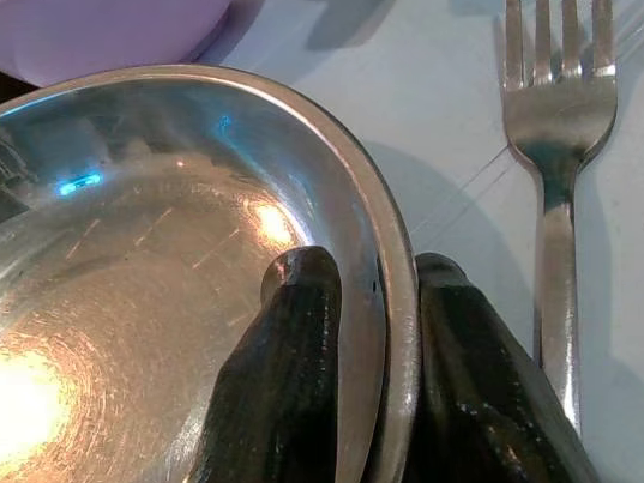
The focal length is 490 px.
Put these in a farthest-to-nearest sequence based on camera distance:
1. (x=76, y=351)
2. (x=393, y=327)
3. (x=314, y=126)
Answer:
(x=76, y=351)
(x=314, y=126)
(x=393, y=327)

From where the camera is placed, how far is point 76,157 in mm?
155

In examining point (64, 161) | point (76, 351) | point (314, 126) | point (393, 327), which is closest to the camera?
point (393, 327)

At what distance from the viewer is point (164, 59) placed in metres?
0.179

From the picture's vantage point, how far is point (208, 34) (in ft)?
0.634

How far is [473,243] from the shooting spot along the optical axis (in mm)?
101

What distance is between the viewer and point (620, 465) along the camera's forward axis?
0.075 meters

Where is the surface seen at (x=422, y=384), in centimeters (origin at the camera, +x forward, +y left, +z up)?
(7.2, -1.5, -2.1)

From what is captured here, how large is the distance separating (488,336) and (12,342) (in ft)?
0.456

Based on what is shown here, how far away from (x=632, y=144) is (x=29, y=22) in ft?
0.561

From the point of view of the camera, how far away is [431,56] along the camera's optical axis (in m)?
0.140

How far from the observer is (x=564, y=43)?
0.117 m

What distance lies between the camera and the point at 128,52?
0.547 feet

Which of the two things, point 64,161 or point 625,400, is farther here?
point 64,161

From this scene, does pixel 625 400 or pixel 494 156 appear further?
pixel 494 156

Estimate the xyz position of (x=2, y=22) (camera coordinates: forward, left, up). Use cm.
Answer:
(14.9, 9.9, 6.8)

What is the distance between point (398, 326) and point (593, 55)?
0.278ft

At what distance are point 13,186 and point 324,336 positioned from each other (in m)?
0.135

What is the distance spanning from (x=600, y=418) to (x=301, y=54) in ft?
0.447

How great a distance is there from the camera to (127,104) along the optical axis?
0.145m

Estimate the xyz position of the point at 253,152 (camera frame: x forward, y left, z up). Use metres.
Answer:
(0.133, 0.019, 0.024)

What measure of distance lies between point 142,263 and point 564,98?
122mm
